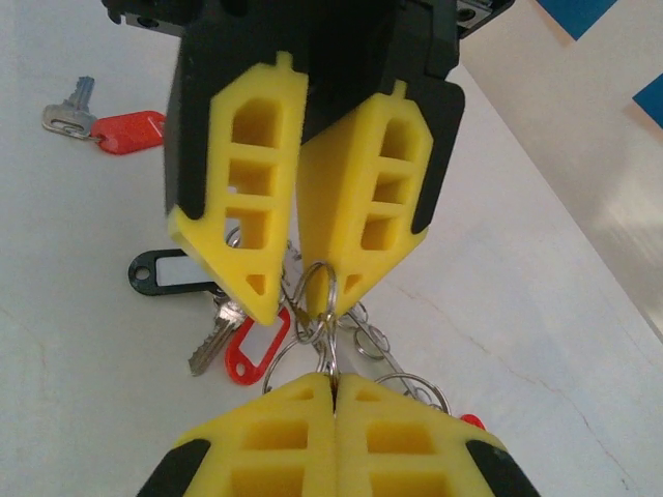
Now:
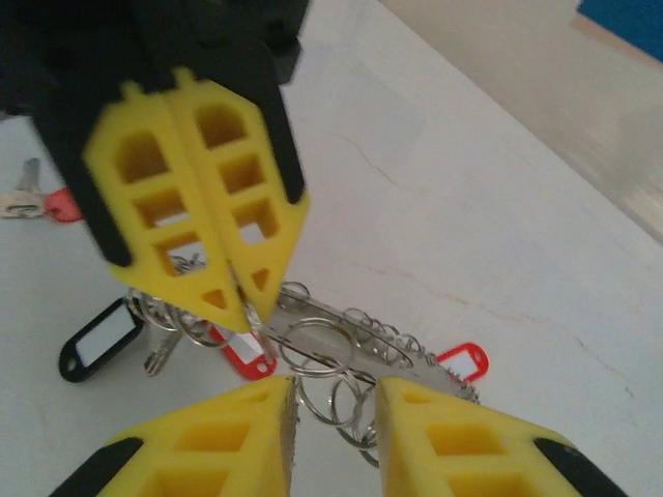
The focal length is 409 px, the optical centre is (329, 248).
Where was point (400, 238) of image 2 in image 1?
[433, 268]
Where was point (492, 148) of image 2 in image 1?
[525, 205]
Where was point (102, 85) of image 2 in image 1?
moved
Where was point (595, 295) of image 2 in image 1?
[601, 376]
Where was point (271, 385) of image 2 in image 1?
on the gripper
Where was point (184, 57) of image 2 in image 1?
moved
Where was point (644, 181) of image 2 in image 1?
[659, 278]
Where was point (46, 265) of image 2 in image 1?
[79, 191]
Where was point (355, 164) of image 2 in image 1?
hidden
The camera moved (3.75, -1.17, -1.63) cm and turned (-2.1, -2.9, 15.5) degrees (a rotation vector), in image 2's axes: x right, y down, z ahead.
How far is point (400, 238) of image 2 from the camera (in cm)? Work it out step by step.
In image 1: (433, 268)
Lens distortion: small
With the camera's turn undone = (433, 268) rotated by (2.1, 2.9, -15.5) degrees = (455, 222)
Parallax in x = 455 - 400 = 55 px
Pixels from centre = 455 - 329 = 126 px
Depth = (focal length * move right - pixels from centre * move ahead) / parallax = (409 * 3.75 - 126 * (-1.63)) / 55 = (1533.75 - (-205.38)) / 55 = 1739.13 / 55 = 31.6 cm
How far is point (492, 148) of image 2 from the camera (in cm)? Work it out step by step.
In image 1: (525, 205)
Lens distortion: small
With the camera's turn undone = (525, 205) rotated by (2.1, 2.9, -15.5) degrees = (531, 133)
Parallax in x = 531 - 492 = 39 px
Pixels from centre = 531 - 329 = 202 px
Depth = (focal length * move right - pixels from centre * move ahead) / parallax = (409 * 3.75 - 202 * (-1.63)) / 39 = (1533.75 - (-329.26)) / 39 = 1863.01 / 39 = 47.8 cm
